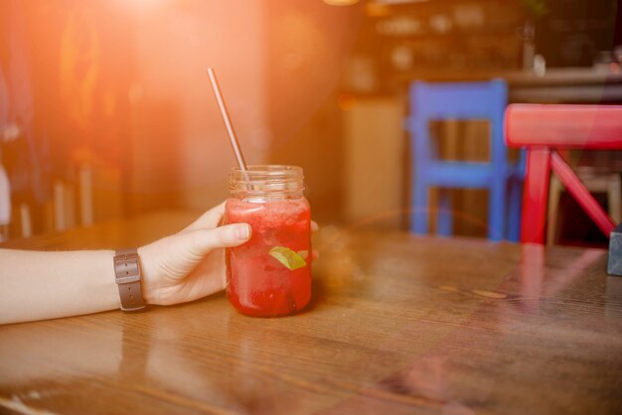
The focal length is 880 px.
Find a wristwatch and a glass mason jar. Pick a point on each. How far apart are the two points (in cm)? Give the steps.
Wristwatch: pixel (128, 280), depth ≈ 79.3 cm
Glass mason jar: pixel (270, 241), depth ≈ 76.8 cm
Offset across the image ≈ 13.4 cm
Depth offset = 79.3 - 76.8 = 2.5 cm
Distance = √(offset across the image² + depth offset²) = √(13.4² + 2.5²) = 13.6 cm
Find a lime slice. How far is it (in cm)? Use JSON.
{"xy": [288, 257], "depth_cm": 76.7}
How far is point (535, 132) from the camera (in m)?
1.067
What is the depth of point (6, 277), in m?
0.788
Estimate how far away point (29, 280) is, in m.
0.792
